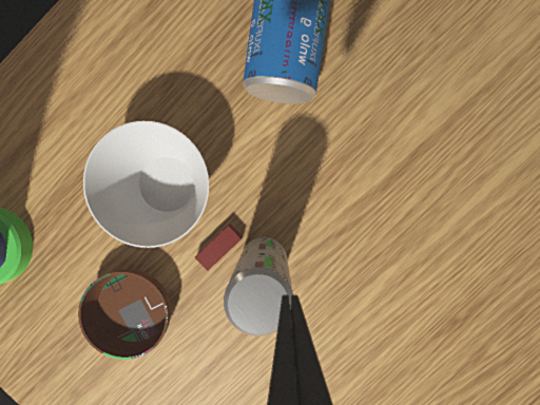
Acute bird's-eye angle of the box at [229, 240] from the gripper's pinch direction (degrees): 43
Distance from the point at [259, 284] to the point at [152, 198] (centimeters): 19.2
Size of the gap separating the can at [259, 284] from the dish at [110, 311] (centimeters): 8.7
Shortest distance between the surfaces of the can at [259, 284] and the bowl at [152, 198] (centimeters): 5.4
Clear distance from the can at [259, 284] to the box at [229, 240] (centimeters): 0.9
